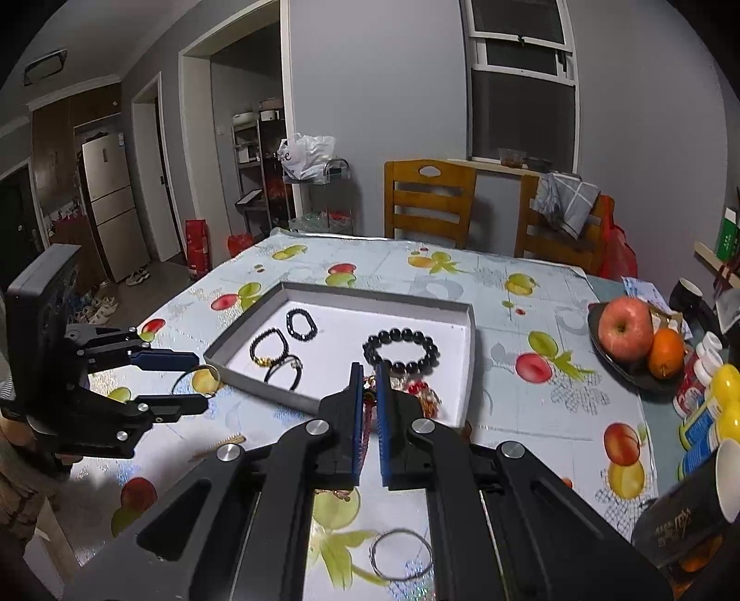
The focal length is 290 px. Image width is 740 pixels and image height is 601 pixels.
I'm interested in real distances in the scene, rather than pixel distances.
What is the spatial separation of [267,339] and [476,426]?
0.928ft

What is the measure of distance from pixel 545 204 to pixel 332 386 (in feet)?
3.390

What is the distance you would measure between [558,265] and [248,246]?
2.462 meters

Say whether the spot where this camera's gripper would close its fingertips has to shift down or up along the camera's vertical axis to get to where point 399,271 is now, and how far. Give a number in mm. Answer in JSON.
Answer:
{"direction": "up", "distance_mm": 96}

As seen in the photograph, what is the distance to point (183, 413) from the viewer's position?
157 mm

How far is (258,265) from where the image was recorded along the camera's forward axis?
58.8 cm

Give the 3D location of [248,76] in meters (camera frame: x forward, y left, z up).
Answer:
(1.942, 1.157, 2.212)

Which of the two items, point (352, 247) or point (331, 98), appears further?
point (331, 98)

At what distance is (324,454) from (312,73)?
5.375 feet

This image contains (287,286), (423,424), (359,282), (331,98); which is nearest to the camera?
(423,424)

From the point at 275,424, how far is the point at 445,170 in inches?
44.80

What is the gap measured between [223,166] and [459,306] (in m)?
2.606

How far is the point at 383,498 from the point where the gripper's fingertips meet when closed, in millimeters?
141

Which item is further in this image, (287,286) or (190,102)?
(190,102)

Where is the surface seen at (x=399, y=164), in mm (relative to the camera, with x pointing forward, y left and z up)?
(1153, -143, 613)

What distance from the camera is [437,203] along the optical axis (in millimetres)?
1142

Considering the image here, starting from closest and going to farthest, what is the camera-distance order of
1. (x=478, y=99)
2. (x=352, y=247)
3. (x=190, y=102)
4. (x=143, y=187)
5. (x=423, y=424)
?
(x=423, y=424)
(x=352, y=247)
(x=478, y=99)
(x=190, y=102)
(x=143, y=187)

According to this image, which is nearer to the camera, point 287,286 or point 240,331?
point 240,331

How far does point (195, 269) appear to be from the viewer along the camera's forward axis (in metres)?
2.140

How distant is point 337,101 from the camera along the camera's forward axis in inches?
45.63

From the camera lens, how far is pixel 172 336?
15.10 inches

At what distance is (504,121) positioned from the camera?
1.005 meters

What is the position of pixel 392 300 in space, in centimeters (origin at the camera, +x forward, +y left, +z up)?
(39.4, -3.6, 0.3)

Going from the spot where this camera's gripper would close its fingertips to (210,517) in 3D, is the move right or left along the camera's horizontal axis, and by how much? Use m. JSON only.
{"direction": "left", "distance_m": 0.035}

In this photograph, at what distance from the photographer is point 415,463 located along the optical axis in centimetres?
6.8

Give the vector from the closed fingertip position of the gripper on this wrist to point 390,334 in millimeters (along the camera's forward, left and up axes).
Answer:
(230, -28, -3)

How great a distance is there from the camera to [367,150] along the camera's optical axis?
1.256 meters
